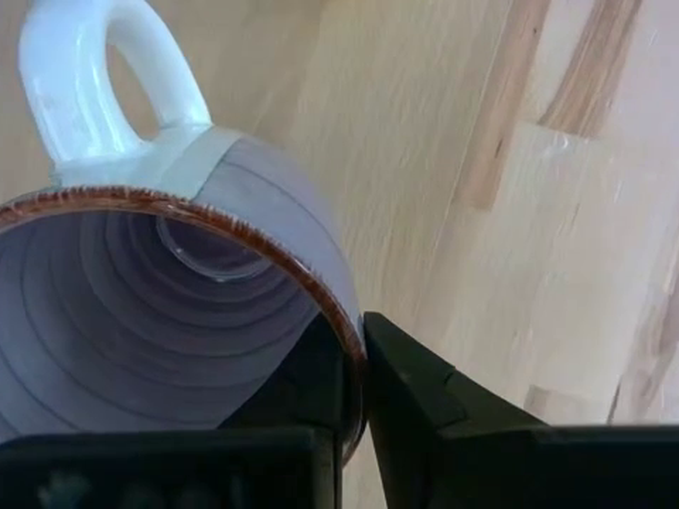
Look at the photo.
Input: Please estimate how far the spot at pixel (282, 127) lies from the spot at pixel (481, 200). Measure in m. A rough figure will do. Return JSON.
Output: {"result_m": 0.11}
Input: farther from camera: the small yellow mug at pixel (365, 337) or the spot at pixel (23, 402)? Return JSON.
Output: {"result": null}
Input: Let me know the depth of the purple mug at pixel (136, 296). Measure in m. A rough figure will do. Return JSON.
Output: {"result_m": 0.13}
